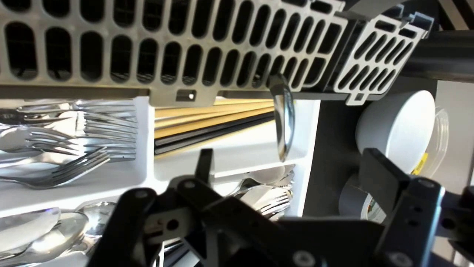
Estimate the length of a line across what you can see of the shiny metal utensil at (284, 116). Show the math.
Real span ≈ 1.1 cm
Edges: (275, 118), (294, 115)
Span in pixels = √((294 - 275)² + (118 - 115)²) = 19 px
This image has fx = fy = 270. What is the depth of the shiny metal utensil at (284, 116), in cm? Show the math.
Distance = focal length × real span / span in pixels = 270 × 1.1 / 19 = 15.6 cm
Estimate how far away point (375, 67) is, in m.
0.250
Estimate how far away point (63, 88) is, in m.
0.124
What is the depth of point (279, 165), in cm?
35.8
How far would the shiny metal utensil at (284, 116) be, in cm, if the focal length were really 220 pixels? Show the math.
Distance = focal length × real span / span in pixels = 220 × 1.1 / 19 = 12.7 cm
